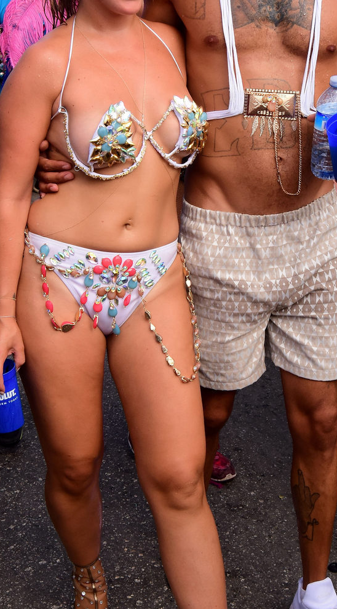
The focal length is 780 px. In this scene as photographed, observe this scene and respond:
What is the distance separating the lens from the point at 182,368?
204 centimetres

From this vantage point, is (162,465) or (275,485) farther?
(275,485)

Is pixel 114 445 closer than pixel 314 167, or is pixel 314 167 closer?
pixel 314 167

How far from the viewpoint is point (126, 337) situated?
2.04 metres

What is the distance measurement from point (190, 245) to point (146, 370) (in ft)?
1.54

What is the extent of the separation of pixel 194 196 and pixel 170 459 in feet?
2.60

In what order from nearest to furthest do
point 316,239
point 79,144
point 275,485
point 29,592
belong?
1. point 79,144
2. point 316,239
3. point 29,592
4. point 275,485

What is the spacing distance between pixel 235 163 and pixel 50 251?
1.90 ft

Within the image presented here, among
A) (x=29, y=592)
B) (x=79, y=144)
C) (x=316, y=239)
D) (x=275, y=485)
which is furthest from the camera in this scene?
(x=275, y=485)

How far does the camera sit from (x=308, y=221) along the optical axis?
2.28m

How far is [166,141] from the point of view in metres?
2.01

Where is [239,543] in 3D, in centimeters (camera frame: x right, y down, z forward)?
(26, 87, 287)

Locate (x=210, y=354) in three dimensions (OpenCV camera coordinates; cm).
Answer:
(13, 15, 234)

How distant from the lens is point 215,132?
2174mm

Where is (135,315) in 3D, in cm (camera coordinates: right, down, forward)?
(-8, 3, 204)

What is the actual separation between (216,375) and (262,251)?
40 centimetres

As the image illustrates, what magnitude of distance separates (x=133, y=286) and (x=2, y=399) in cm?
151

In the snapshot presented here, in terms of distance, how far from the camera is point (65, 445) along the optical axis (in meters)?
2.08

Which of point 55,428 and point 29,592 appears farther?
point 29,592

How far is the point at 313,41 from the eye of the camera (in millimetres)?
2097

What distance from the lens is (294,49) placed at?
2.13 m

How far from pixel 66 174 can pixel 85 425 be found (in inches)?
25.6

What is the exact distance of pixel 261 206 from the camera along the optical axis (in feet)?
7.36
